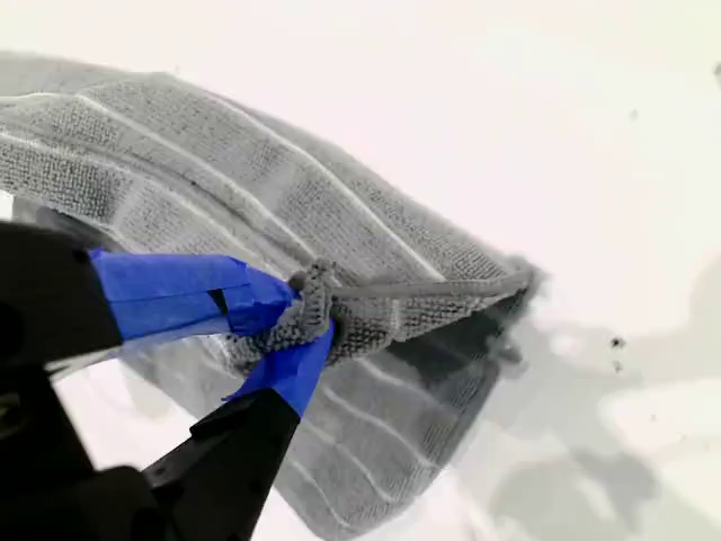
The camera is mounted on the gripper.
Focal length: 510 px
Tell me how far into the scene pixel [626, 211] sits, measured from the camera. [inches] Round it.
7
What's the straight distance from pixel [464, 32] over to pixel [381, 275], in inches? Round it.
4
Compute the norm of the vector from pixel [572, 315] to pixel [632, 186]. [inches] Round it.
2
